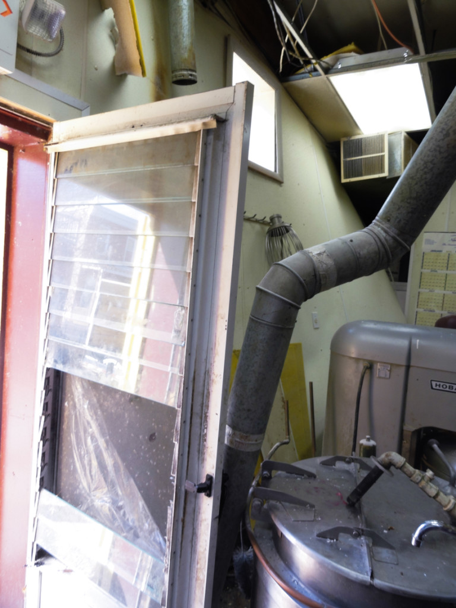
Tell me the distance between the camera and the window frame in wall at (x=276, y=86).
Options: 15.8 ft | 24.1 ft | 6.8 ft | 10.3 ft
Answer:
10.3 ft
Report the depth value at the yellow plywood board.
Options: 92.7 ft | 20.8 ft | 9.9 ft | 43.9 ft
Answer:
9.9 ft
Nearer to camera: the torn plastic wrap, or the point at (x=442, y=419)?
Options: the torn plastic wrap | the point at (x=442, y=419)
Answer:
the torn plastic wrap
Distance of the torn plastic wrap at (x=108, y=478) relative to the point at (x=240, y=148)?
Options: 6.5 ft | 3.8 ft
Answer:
3.8 ft
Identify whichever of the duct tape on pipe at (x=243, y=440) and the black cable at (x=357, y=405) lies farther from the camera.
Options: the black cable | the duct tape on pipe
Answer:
the black cable
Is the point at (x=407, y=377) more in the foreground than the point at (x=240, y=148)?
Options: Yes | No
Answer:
No
